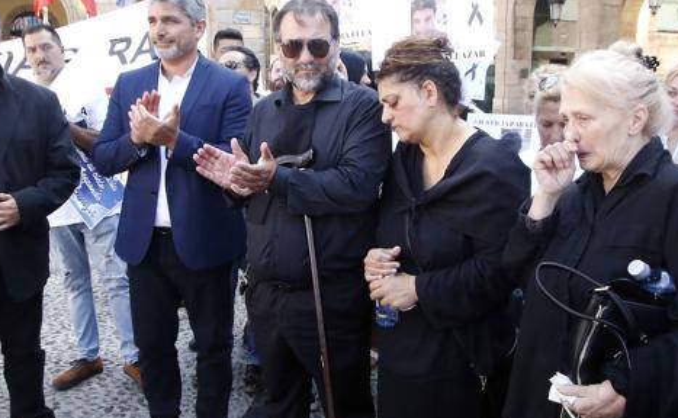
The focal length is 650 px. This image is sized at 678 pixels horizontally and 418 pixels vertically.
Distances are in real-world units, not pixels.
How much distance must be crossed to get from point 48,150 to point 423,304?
6.37 ft

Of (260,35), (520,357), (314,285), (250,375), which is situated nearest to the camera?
(520,357)

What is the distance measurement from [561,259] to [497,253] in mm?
306

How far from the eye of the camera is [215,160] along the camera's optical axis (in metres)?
2.44

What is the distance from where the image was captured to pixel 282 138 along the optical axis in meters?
2.55

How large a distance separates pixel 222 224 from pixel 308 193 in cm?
79

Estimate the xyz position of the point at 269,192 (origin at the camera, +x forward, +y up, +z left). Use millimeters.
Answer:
(2421, 62, 261)

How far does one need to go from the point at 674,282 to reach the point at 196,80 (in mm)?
2125

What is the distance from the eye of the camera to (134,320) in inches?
120

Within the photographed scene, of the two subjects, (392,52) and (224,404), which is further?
(224,404)

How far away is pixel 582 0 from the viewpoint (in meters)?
13.4

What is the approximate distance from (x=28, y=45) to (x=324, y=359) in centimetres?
303

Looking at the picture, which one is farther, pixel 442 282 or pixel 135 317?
pixel 135 317

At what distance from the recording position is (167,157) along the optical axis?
279 cm

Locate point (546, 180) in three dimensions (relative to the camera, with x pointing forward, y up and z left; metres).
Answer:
(1.87, 0.08, -0.59)

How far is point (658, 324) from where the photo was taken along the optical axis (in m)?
1.68

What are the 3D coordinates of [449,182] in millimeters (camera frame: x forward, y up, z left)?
(2098, 85, -351)

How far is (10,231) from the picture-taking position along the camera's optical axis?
2828 mm

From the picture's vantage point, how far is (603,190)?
73.1 inches

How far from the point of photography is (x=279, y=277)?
8.11ft

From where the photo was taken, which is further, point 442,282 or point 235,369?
point 235,369

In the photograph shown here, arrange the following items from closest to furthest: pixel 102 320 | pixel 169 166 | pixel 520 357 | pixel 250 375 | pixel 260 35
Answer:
pixel 520 357
pixel 169 166
pixel 250 375
pixel 102 320
pixel 260 35

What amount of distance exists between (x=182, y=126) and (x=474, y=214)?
1.46 meters
